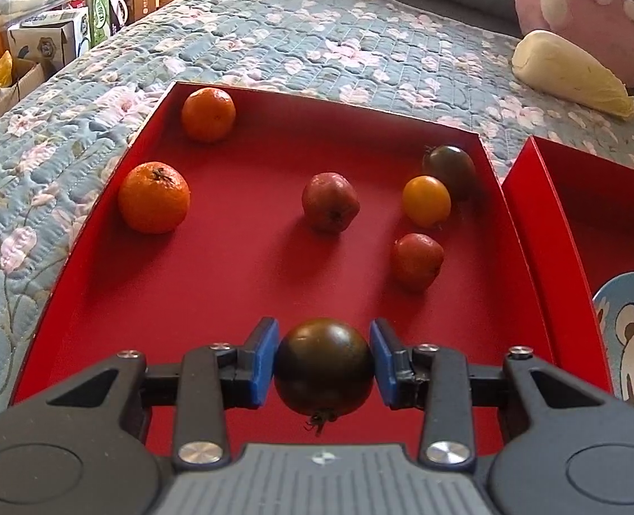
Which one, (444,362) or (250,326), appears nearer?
(444,362)

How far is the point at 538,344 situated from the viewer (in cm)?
19.4

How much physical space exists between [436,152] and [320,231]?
99mm

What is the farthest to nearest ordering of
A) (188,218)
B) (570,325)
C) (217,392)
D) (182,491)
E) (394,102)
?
(394,102) → (188,218) → (570,325) → (217,392) → (182,491)

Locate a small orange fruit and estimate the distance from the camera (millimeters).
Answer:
(426,199), 253 millimeters

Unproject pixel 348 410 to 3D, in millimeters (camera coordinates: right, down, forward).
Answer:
(10, 50, 130)

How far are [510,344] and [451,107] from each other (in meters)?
0.262

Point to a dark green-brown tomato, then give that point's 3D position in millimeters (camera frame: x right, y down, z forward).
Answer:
(324,365), at (2, 34, 131)

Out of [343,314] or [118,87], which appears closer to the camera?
[343,314]

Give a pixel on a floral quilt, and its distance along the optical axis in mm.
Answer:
[297, 24], 452 mm

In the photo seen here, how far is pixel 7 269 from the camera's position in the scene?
19.0cm

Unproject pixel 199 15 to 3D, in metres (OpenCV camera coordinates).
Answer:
(-0.147, -0.292, 0.436)

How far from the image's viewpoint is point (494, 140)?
35.9 centimetres

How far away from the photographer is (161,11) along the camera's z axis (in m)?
0.440

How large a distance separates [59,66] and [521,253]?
42.02 inches

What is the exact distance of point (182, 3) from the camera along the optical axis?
0.457m

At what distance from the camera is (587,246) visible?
27.4cm

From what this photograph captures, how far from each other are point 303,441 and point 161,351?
0.078 m

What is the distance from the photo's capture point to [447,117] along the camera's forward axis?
368 millimetres

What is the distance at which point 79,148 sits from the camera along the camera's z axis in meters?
0.261
